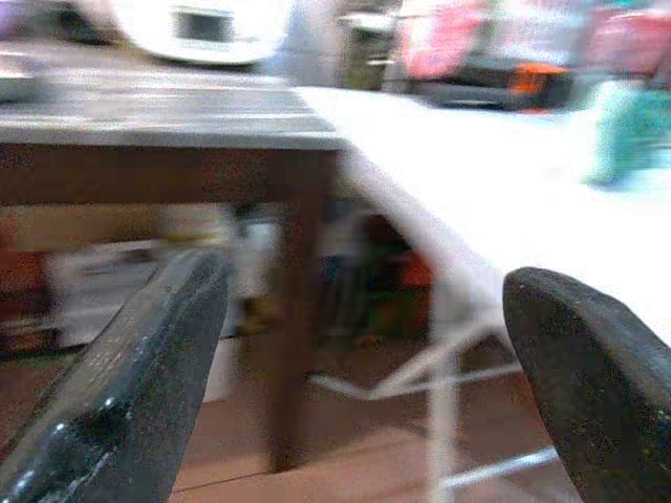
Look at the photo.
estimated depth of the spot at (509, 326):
3.9 inches
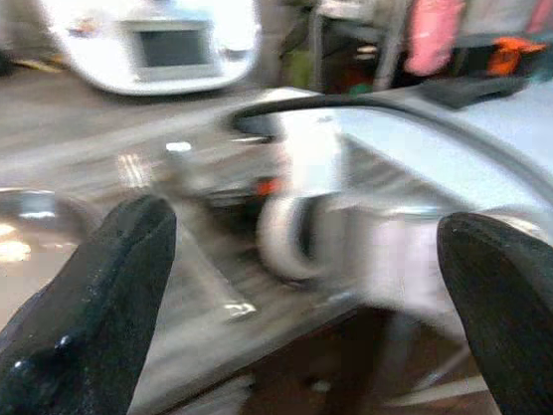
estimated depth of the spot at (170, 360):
9.1 inches
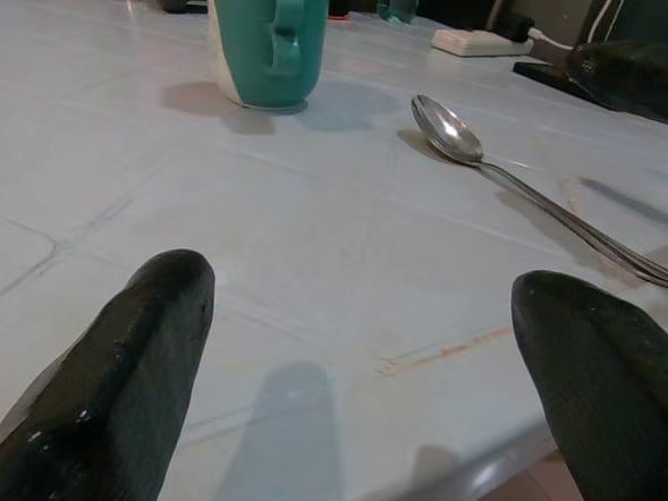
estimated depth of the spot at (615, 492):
2.6 inches
